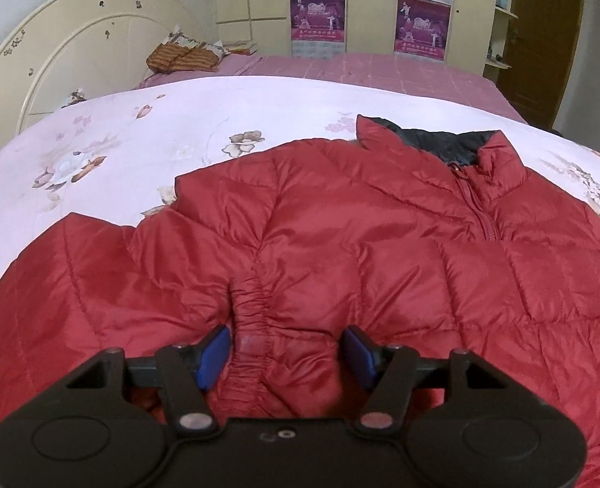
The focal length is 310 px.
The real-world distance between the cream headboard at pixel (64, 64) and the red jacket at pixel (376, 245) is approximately 122.7 cm.
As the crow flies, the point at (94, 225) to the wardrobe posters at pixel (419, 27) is 231.1 cm.
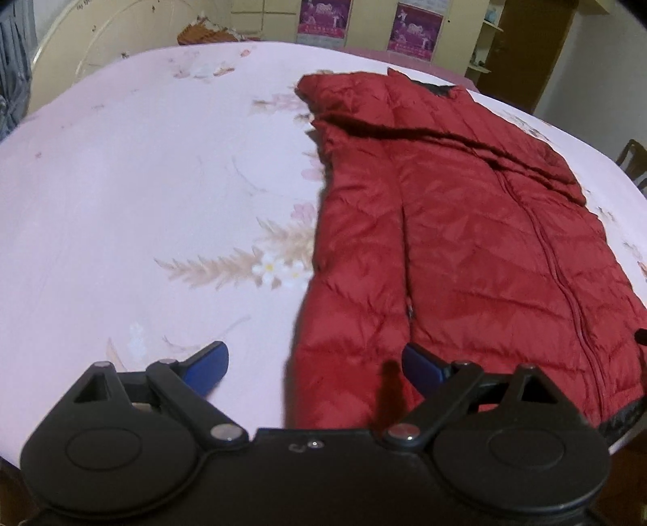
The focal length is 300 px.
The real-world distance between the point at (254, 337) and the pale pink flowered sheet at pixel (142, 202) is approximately 15.3 cm.
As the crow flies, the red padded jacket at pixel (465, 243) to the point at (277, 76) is 41.3 cm.
